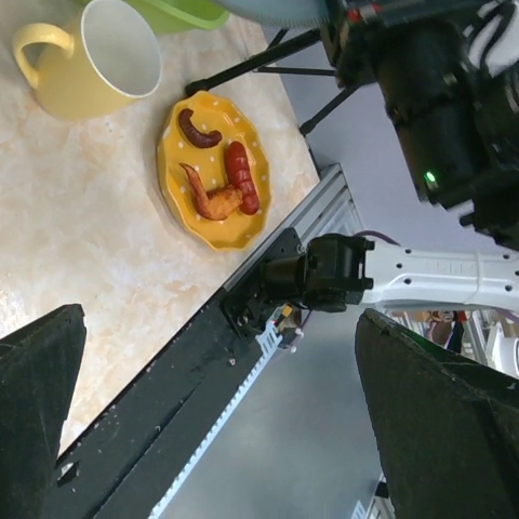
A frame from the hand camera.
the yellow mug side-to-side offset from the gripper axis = 9 cm left
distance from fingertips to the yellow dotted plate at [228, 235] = 44 cm
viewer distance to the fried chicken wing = 55 cm
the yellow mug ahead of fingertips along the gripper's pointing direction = 32 cm
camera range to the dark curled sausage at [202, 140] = 55 cm
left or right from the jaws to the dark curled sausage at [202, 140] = left
